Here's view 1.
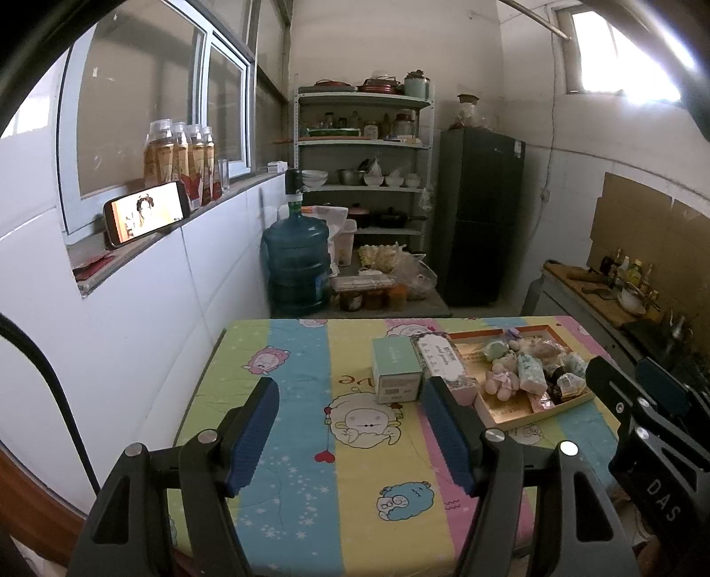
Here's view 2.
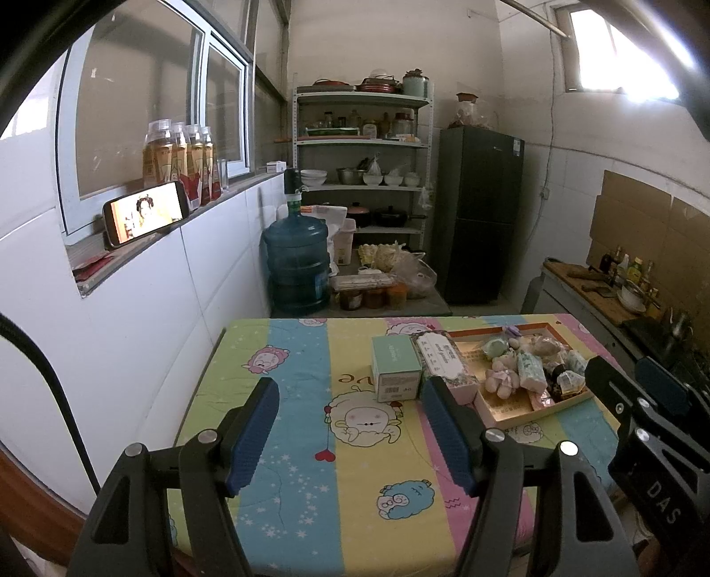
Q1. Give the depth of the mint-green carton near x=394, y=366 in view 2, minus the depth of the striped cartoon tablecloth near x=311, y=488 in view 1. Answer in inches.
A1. 4.0

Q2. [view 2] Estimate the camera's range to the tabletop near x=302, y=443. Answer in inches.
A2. 13.6

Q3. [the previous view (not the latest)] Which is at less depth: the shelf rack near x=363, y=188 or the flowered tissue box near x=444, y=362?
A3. flowered tissue box

